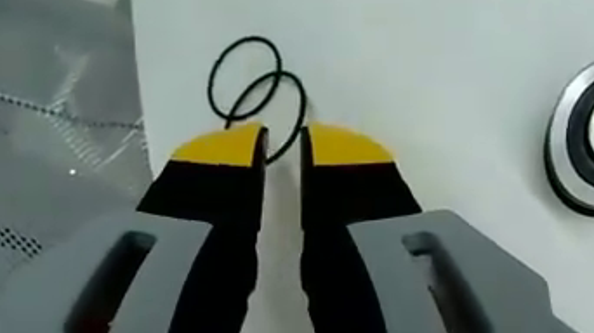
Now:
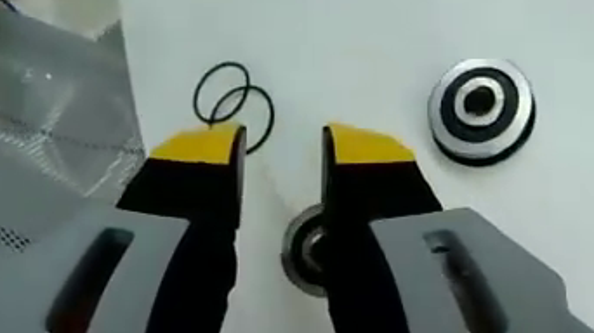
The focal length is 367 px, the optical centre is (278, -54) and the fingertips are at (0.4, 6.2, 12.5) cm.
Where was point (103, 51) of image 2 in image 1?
[118, 19]
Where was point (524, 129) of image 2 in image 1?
out of view
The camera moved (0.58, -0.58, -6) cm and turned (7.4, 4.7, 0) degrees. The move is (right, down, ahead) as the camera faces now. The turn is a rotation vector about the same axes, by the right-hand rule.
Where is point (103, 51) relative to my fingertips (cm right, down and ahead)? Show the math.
Match in image 1: (118, 19)
Lens distortion: too large to triangulate
Depth ≈ 31.6 cm
Right of the camera ≈ -16.9 cm
Down from the camera ≈ 10.2 cm
From the fingertips = (right, down, depth) − fingertips = (-16.9, 10.2, 31.6) − (0.4, 6.2, 12.5) = (-17.3, 4.0, 19.1) cm
Between the fingers? no
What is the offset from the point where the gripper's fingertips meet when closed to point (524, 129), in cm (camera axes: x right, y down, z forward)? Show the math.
Match in image 1: out of view, so can't triangulate
Depth ≈ 9.8 cm
Right of the camera ≈ 8.9 cm
Down from the camera ≈ 6.6 cm
From the fingertips = (right, down, depth) − fingertips = (8.9, 6.6, 9.8) − (0.4, 6.2, 12.5) = (8.5, 0.4, -2.7) cm
Between the fingers? no
